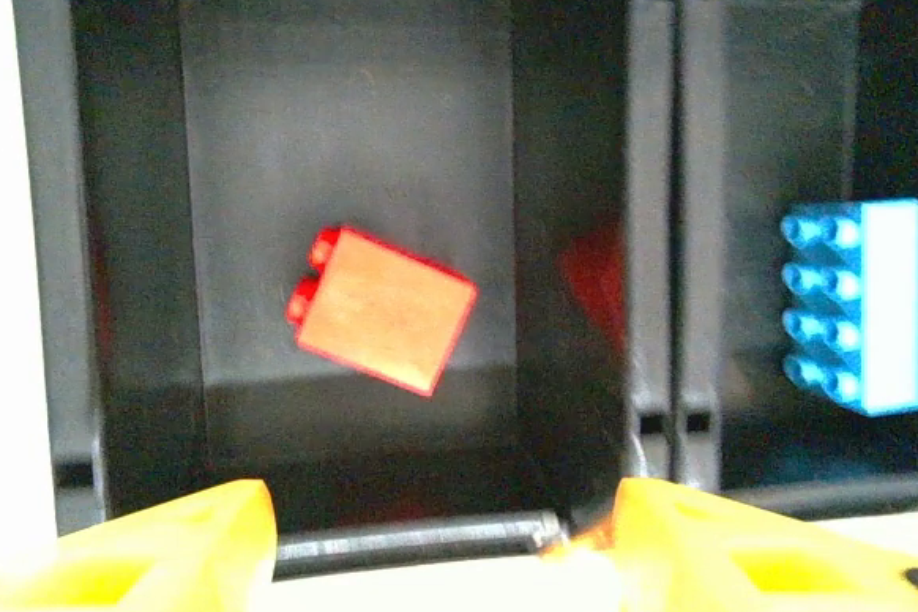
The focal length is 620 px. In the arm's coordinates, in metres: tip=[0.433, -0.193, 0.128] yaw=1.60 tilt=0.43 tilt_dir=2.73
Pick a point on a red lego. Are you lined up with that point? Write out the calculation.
Red lego: at (382, 308)
Spot straight below the gripper: (380, 373)
Offset right in the image ~ -0.001 m
Offset up in the image ~ 0.023 m
Image right, in the arm's axes = (cos(yaw), sin(yaw)) = (cos(1.60), sin(1.60)) = (-0.029, 1.000)
Image up, in the arm's axes = (-sin(yaw), cos(yaw)) = (-1.000, -0.029)
Move = offset right * image right + offset up * image up = -0.001 * (-0.029, 1.000) + 0.023 * (-1.000, -0.029) = (-0.023, -0.002) m
Goal = tip + move = (0.433, -0.193) + (-0.023, -0.002) = (0.410, -0.195) m
Length of the move = sqrt((-0.023)**2 + (-0.002)**2) = 0.023 m
Lined up (within 0.02 m)? 0.023 >= 0.02, so no
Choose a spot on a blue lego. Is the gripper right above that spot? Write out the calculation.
Blue lego: at (857, 306)
Spot straight below the gripper: (380, 373)
Offset right in the image ~ 0.145 m
Offset up in the image ~ 0.018 m
Image right, in the arm's axes = (cos(yaw), sin(yaw)) = (cos(1.60), sin(1.60)) = (-0.029, 1.000)
Image up, in the arm's axes = (-sin(yaw), cos(yaw)) = (-1.000, -0.029)
Move = offset right * image right + offset up * image up = 0.145 * (-0.029, 1.000) + 0.018 * (-1.000, -0.029) = (-0.022, 0.144) m
Goal = tip + move = (0.433, -0.193) + (-0.022, 0.144) = (0.411, -0.049) m
Length of the move = sqrt((-0.022)**2 + 0.144**2) = 0.146 m
Lined up (within 0.02 m)? 0.146 >= 0.02, so no
